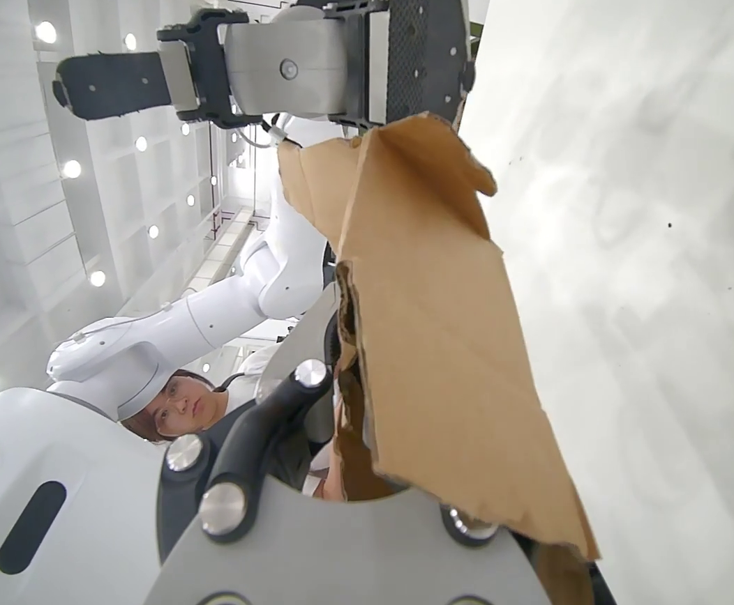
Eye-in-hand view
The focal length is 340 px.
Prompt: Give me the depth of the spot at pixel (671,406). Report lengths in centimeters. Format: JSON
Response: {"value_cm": 21.1}

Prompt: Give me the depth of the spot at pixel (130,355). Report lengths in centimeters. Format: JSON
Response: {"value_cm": 44.1}

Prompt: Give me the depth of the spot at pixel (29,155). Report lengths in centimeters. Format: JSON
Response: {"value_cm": 331.2}

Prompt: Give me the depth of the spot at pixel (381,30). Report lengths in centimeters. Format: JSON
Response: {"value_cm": 11.8}

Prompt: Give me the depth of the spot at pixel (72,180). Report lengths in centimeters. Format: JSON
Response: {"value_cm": 387.2}

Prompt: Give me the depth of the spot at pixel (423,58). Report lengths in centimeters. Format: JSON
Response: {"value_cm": 10.6}

